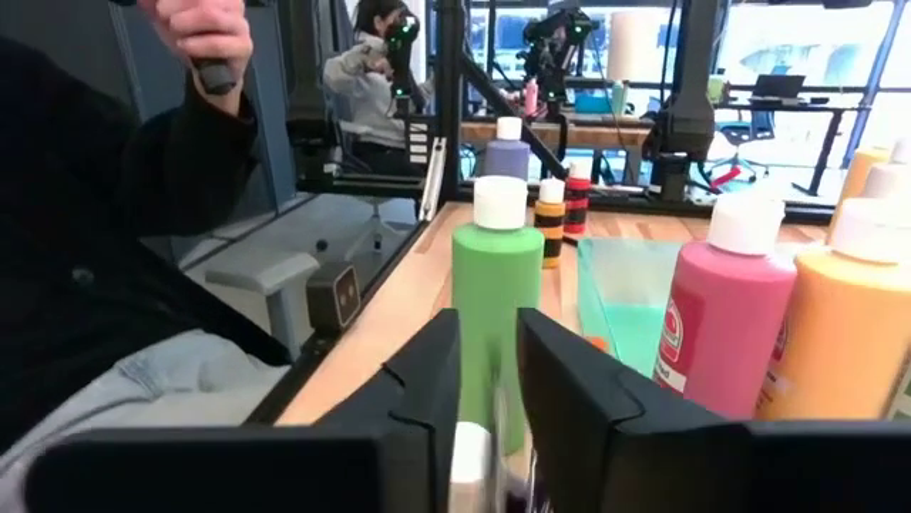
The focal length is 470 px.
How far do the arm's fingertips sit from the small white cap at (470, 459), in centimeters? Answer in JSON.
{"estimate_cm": 6.6}
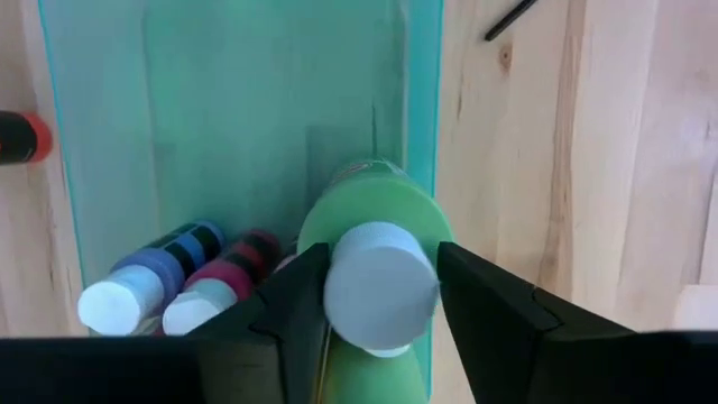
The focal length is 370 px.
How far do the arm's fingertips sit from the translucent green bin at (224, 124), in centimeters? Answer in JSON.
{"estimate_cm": 17.6}
